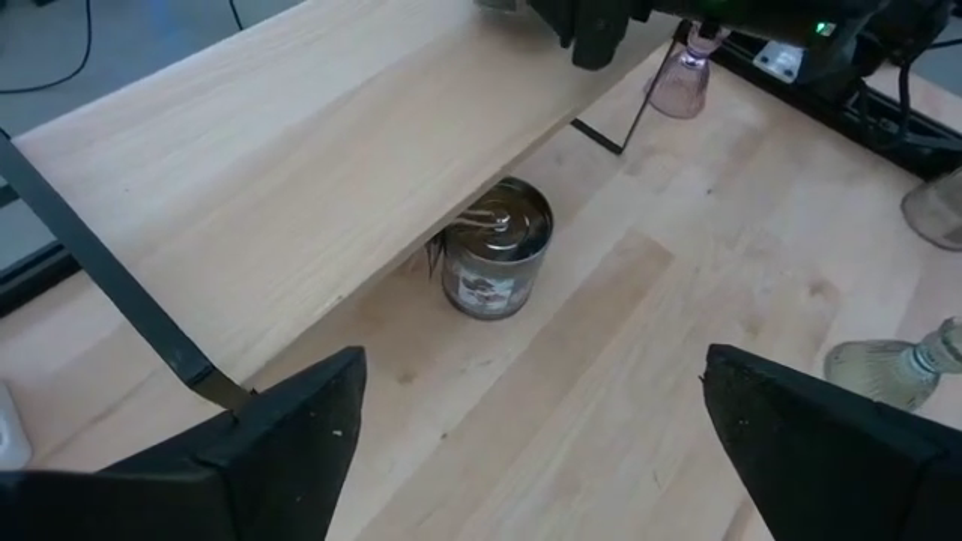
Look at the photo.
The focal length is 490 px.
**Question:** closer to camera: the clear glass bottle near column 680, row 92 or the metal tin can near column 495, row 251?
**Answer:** The metal tin can.

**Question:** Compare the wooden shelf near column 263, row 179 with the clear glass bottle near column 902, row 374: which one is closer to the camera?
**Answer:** The wooden shelf.

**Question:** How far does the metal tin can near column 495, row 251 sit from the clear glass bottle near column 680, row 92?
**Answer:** Roughly 33.9 centimetres.

